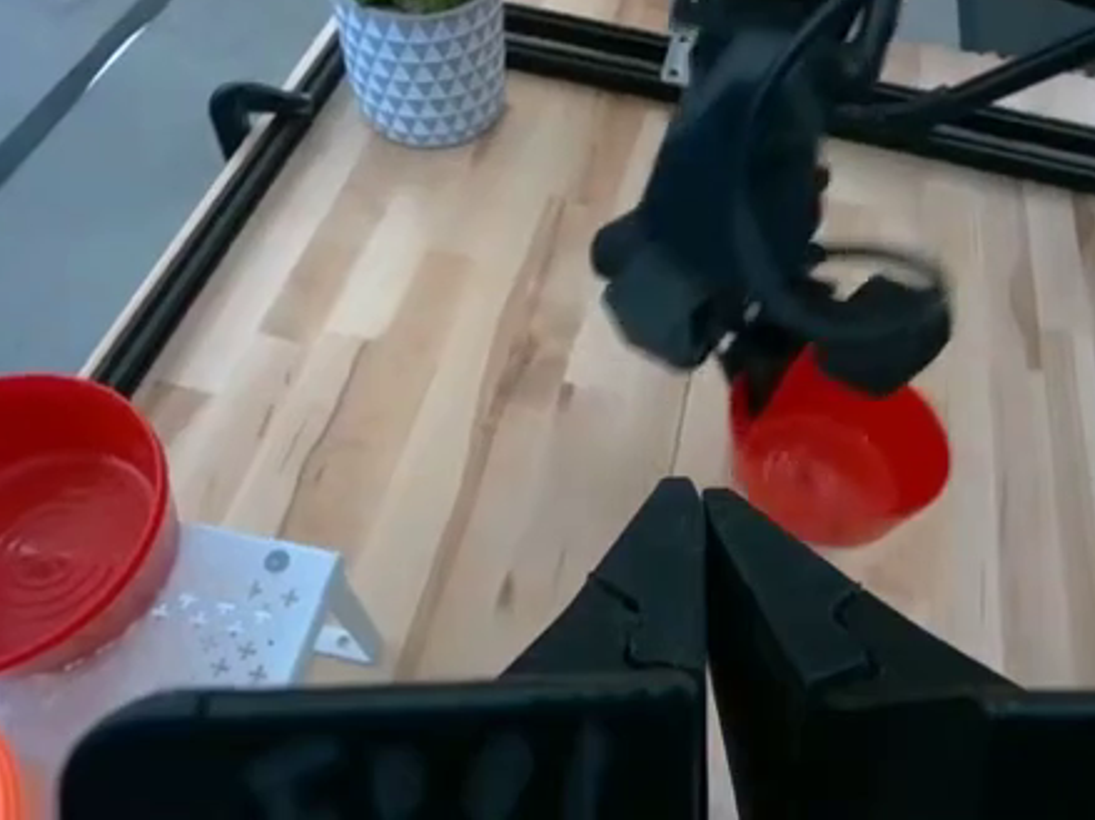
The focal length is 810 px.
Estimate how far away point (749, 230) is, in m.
0.297
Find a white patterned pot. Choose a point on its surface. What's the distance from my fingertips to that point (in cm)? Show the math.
Where the fingertips would meet: at (710, 519), depth ≈ 11.0 cm
White patterned pot: at (425, 61), depth ≈ 61.3 cm
Forward = object depth − fingertip depth = 61.3 − 11.0 = 50.3 cm
Right of the fingertips ≈ -17.0 cm
Down from the fingertips ≈ -26.1 cm
Total distance = √(forward² + right² + down²) = √(50.3² + (-17.0)² + (-26.1)²) = 59.2 cm
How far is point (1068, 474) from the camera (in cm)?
56.8
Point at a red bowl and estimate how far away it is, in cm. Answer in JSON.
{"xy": [6, 529], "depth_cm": 33.5}
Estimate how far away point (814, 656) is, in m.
0.063
